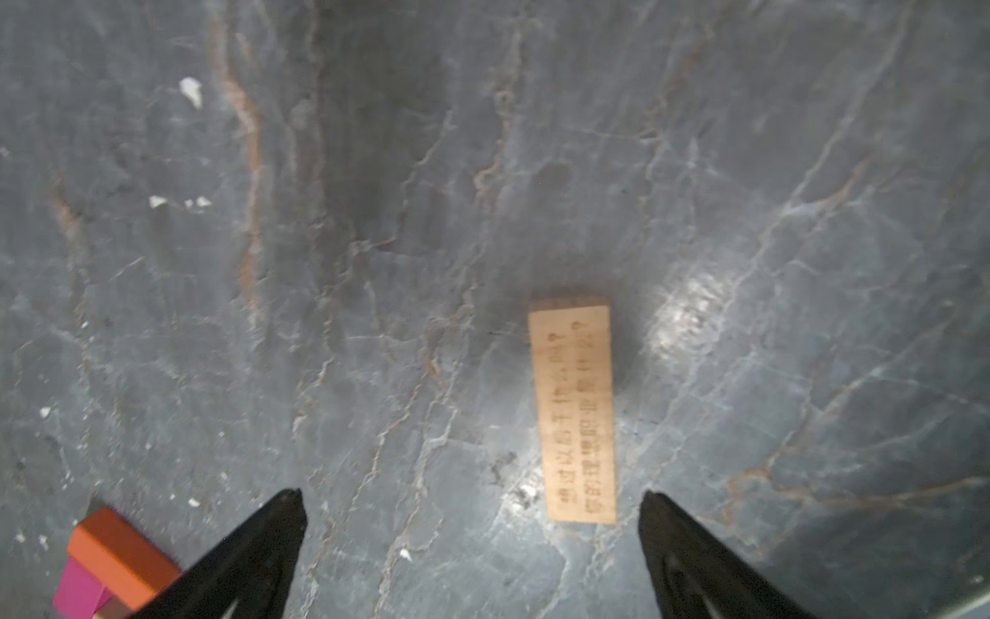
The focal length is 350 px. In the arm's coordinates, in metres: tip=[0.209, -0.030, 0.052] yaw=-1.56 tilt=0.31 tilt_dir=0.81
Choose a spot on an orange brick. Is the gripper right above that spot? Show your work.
Orange brick: at (108, 547)
Spot straight below the gripper: (506, 414)
Error right in the image ≈ -0.229 m
Error up in the image ≈ -0.104 m
Image right, in the arm's axes = (cos(yaw), sin(yaw)) = (cos(-1.56), sin(-1.56)) = (0.011, -1.000)
Image up, in the arm's axes = (-sin(yaw), cos(yaw)) = (1.000, 0.011)
Move = error right × image right + error up × image up = -0.229 × (0.011, -1.000) + (-0.104) × (1.000, 0.011) = (-0.107, 0.228) m
Goal = tip + move = (0.209, -0.030) + (-0.107, 0.228) = (0.102, 0.198) m
Distance to move = √((-0.107)² + 0.228²) = 0.252 m
Lined up (within 0.02 m)? 0.252 ≥ 0.02, so no
